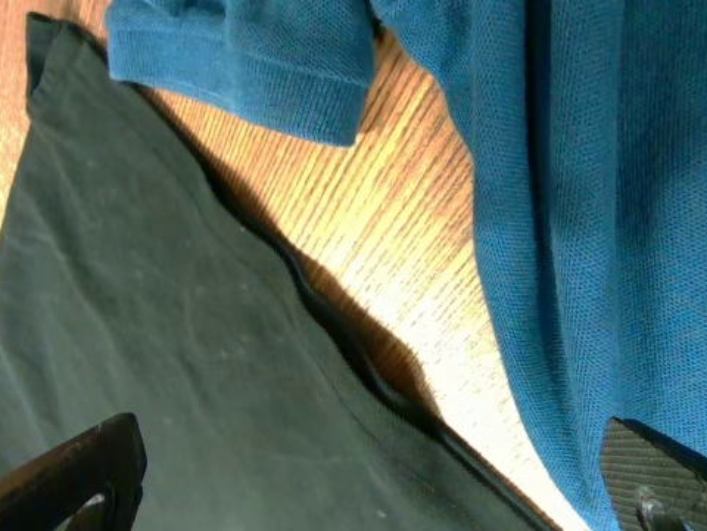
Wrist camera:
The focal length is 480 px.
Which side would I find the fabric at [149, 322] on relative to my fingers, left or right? left
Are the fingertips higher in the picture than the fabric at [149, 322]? no
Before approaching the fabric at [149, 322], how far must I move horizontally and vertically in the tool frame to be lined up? left: 0.115 m / down: 0.051 m
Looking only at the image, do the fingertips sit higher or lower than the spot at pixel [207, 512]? higher
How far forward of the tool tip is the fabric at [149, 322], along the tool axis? approximately 0.127 m
